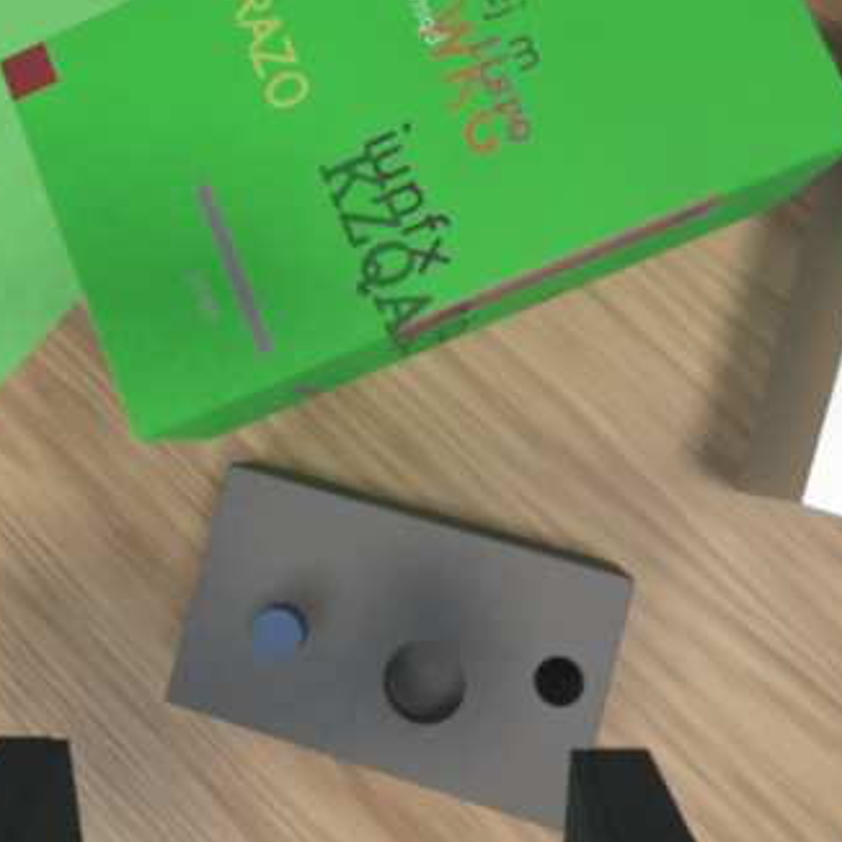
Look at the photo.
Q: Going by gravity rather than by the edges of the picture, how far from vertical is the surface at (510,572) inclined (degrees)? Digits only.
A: 90
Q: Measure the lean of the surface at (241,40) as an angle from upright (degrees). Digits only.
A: 90
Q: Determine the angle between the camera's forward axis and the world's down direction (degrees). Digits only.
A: 3
